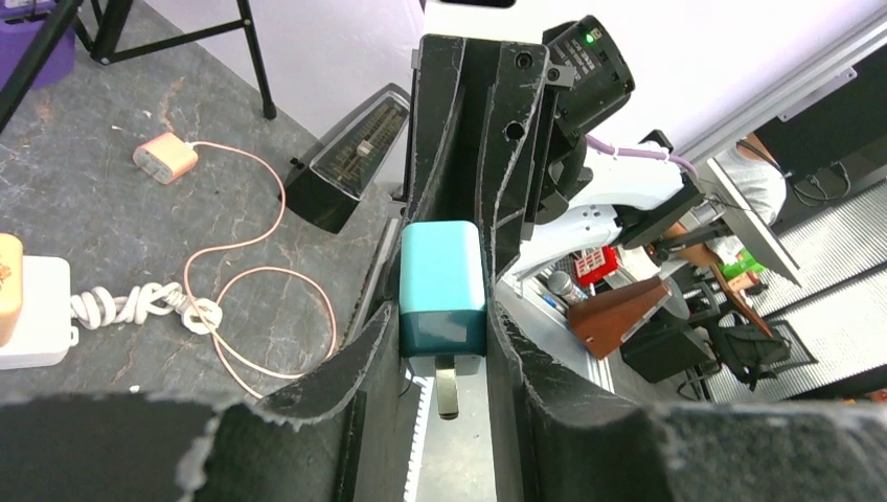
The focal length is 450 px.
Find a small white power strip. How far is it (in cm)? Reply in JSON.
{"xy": [44, 335], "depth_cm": 31.2}
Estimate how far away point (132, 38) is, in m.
0.562
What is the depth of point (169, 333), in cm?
40.1
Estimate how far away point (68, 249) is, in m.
0.381
